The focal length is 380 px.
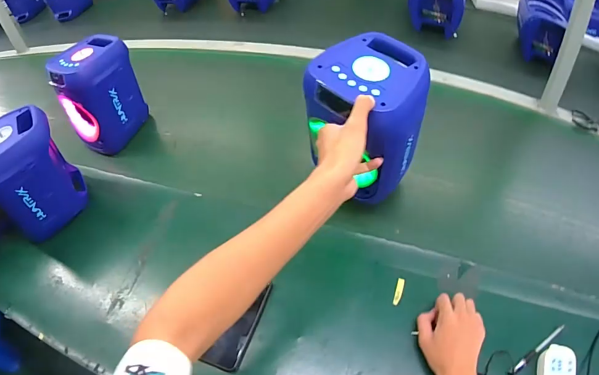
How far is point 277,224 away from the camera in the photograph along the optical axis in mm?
417

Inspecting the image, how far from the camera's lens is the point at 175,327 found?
1.096ft

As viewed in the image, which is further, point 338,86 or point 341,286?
point 341,286

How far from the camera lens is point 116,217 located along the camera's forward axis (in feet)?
2.358

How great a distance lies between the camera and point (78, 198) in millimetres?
711

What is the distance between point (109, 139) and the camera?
79.8 cm

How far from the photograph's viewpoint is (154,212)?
2.370 ft

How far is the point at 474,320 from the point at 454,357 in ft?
0.242

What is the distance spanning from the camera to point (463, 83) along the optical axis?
0.929 meters

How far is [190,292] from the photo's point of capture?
1.168ft

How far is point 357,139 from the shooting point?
0.460 m

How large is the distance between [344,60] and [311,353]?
1.460 feet

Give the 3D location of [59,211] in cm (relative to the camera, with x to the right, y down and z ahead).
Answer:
(-49.5, 4.3, 67.2)

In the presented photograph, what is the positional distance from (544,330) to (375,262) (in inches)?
14.09

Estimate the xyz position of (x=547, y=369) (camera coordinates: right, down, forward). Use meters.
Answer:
(0.421, 0.274, 0.467)

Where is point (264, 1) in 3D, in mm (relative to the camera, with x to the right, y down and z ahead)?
(-97, -640, 1185)

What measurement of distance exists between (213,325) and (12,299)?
577 mm

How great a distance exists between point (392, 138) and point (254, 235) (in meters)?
0.260

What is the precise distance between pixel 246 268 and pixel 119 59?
619mm
